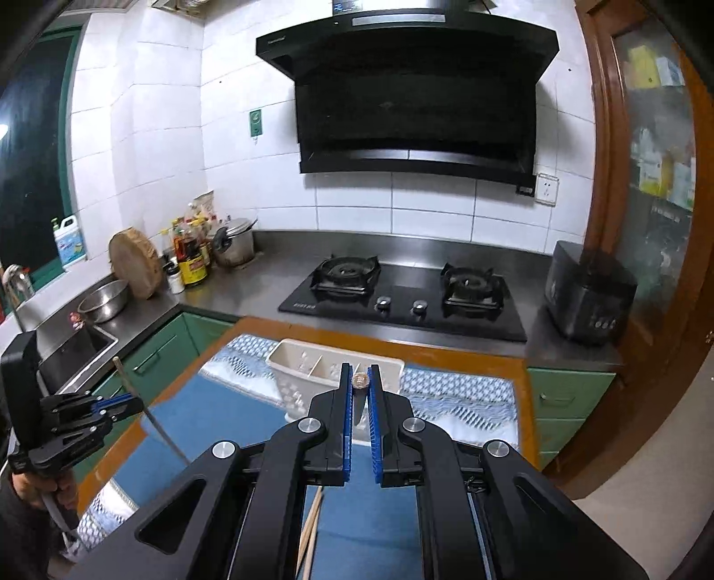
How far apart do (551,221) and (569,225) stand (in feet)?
0.29

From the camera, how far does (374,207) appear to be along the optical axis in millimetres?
1061

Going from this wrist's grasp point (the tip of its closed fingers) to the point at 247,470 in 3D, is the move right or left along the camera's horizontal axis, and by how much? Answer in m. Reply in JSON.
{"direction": "left", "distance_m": 0.031}

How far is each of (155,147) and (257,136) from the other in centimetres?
49.2

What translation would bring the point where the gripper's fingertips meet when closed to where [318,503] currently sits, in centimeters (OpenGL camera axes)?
(-5.4, -24.4, -18.2)

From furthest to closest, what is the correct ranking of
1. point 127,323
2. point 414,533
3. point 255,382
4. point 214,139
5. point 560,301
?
point 214,139 → point 127,323 → point 560,301 → point 255,382 → point 414,533

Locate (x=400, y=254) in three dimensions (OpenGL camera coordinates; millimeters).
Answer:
(181, 201, -1102)

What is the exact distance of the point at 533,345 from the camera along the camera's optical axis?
631 millimetres

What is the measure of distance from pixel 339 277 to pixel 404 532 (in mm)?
766

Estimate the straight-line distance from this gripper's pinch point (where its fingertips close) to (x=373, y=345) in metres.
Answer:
0.53

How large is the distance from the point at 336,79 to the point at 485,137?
56.4cm

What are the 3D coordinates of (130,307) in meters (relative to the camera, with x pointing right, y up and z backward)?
(-0.955, -0.014, -0.879)

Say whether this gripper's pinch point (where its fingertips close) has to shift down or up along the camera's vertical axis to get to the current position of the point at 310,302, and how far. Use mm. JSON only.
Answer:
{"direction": "up", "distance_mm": 40}

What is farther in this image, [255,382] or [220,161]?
[220,161]

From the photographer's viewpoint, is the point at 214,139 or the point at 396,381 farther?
the point at 214,139

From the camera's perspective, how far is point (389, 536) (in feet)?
0.86

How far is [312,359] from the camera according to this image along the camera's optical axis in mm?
428

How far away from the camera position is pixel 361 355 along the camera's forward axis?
0.39m

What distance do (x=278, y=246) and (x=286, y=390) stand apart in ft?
3.19

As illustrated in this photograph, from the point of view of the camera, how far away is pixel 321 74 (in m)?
0.74

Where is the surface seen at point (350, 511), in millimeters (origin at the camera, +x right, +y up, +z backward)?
(-8, -290, -302)

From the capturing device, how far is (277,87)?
2.888ft

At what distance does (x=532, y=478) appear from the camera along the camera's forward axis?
4.7cm

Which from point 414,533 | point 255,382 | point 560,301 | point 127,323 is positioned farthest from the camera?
point 127,323

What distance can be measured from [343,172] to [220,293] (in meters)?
0.68

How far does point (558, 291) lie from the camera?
0.65 metres

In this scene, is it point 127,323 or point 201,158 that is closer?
point 127,323
